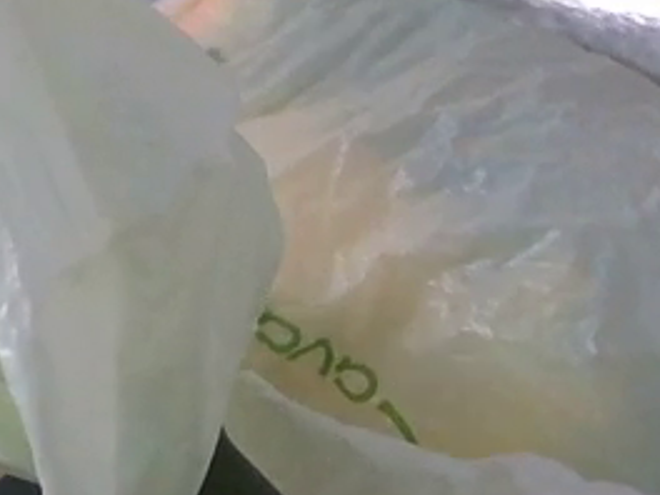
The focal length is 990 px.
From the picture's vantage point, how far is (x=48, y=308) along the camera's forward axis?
3.33 inches

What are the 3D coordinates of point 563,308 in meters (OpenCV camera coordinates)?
(0.044, 0.012, 0.198)

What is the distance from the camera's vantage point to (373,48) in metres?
0.23

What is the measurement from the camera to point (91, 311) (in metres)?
0.09

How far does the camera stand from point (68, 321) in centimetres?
8.6

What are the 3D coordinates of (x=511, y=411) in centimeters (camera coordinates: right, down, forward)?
(3.4, 3.1, 19.3)

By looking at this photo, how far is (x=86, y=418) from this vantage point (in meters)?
0.09

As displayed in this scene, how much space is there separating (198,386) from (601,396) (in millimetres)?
113

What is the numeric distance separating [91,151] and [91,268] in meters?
0.01

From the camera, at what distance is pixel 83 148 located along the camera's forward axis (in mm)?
95

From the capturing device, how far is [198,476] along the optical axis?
9.5 cm

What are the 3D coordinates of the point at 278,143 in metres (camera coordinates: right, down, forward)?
(-0.012, -0.023, 0.219)

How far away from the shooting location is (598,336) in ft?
0.65

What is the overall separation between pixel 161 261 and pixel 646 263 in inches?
5.16

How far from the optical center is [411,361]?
19.7 centimetres
